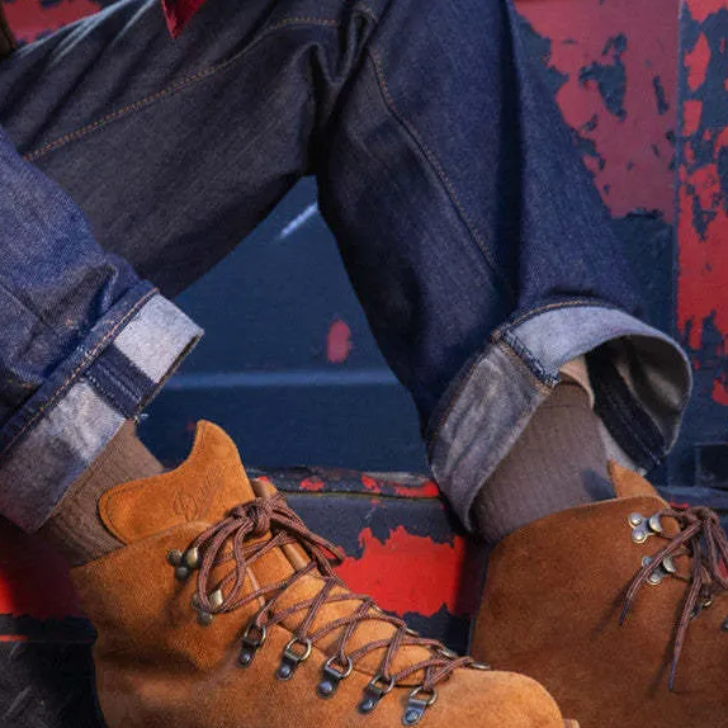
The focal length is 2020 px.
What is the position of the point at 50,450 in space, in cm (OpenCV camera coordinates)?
(-22, 6, 139)

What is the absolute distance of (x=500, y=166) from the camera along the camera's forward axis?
1.78 meters

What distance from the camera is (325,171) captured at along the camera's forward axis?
1.87 metres

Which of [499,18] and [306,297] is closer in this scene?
[499,18]

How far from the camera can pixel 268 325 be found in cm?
244

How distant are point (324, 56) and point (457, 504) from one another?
0.42 metres

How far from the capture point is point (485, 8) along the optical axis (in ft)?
6.02

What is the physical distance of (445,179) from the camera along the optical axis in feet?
5.80

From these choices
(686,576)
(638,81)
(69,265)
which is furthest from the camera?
(638,81)

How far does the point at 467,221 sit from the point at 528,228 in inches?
2.5

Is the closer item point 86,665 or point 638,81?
point 86,665

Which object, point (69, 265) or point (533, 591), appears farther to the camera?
point (533, 591)

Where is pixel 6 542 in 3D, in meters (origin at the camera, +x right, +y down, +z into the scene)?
(-0.27, 0.13, 1.50)

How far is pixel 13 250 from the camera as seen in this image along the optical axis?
138 centimetres

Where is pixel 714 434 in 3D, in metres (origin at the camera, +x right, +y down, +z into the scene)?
(0.35, 0.07, 2.02)

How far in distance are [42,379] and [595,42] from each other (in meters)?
1.05

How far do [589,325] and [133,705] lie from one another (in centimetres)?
52

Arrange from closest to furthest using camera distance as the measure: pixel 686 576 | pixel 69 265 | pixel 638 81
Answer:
pixel 69 265, pixel 686 576, pixel 638 81

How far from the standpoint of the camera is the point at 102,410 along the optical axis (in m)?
1.40

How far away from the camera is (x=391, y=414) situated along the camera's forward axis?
7.53 feet

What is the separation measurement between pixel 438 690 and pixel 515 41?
68cm

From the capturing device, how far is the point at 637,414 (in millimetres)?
1791

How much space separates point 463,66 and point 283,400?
709 mm
